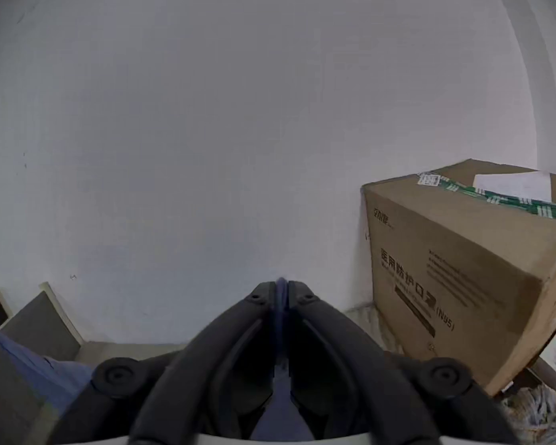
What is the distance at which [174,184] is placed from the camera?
0.657 meters

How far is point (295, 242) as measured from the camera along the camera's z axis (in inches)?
29.65

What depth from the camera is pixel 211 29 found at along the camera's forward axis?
501 mm

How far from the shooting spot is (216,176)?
662 millimetres

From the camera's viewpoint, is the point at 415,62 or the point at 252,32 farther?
the point at 415,62

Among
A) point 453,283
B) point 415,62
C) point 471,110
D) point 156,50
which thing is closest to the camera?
point 453,283

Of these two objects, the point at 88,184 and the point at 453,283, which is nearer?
the point at 453,283

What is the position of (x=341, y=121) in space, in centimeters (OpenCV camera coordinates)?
(19.8, -30.9, 63.4)

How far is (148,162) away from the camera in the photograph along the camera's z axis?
2.054 feet

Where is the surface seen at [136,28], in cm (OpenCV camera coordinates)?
(-48.9, -62.6, 46.2)

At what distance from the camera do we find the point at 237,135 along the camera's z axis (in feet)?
2.056

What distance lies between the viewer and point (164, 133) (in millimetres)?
602

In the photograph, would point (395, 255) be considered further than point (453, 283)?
Yes

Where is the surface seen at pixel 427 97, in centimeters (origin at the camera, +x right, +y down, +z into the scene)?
(54.8, -43.5, 61.5)

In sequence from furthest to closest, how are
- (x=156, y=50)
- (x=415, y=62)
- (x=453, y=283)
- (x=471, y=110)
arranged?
1. (x=471, y=110)
2. (x=415, y=62)
3. (x=156, y=50)
4. (x=453, y=283)

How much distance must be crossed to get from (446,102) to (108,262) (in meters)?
1.454

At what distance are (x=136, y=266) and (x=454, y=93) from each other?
1399 mm

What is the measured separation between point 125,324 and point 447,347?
1162mm

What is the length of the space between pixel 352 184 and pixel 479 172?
1.498ft

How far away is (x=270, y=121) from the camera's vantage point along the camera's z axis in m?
0.620

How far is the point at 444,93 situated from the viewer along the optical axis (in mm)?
608

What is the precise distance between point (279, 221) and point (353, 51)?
2.006ft

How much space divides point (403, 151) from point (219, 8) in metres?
0.789
